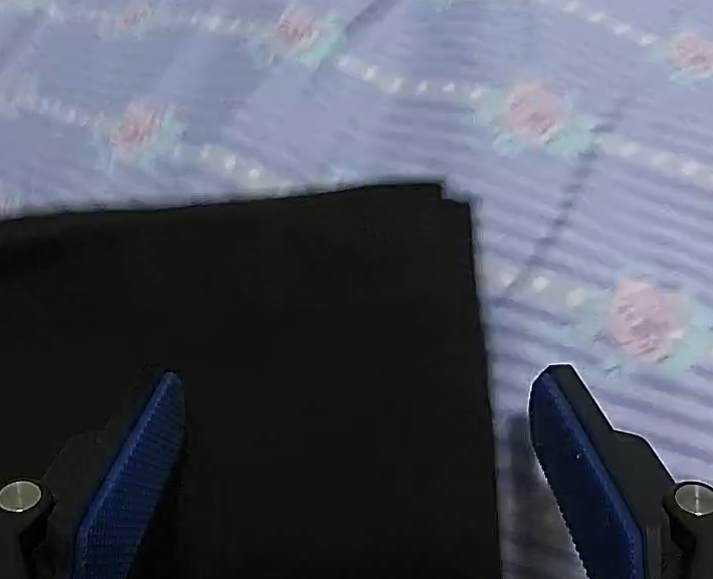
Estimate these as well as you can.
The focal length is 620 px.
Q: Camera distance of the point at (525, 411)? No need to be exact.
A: Approx. 136 mm
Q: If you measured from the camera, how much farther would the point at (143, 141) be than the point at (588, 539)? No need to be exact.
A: Approx. 108 mm
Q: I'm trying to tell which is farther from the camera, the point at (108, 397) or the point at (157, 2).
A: The point at (157, 2)
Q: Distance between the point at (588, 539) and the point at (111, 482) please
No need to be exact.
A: Approx. 72 mm
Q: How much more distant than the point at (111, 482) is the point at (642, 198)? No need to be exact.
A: Approx. 69 mm
